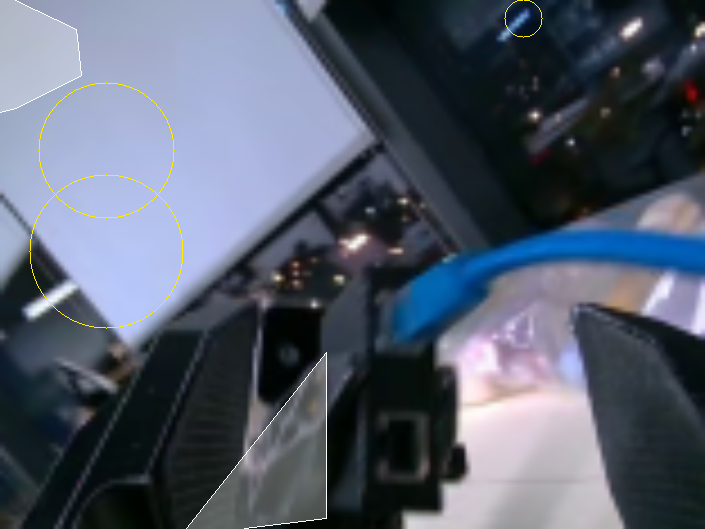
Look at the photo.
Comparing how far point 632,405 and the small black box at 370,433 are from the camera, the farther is the small black box at 370,433.
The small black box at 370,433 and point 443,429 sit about 0.7 in from each other.
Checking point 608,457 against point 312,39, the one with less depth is point 608,457.
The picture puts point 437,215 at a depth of 43.6 in.
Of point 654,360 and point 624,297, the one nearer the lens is point 654,360.
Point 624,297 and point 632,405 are 17.4 in apart.
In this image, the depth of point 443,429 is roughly 5.2 in.
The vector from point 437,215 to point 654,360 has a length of 41.0 in.
